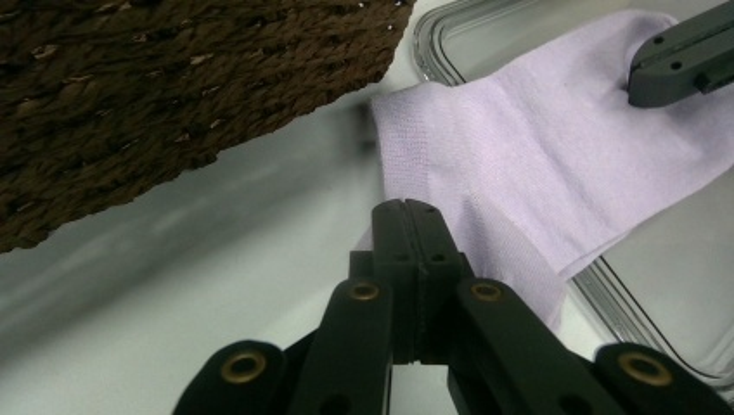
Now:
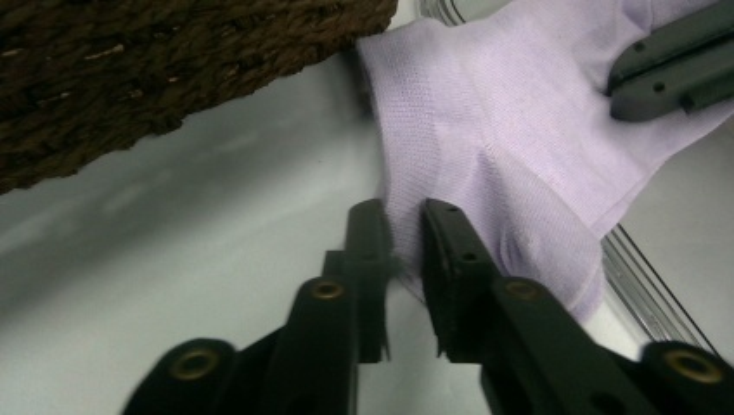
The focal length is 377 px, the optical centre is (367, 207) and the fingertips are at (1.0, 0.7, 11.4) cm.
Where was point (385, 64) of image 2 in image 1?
[390, 119]
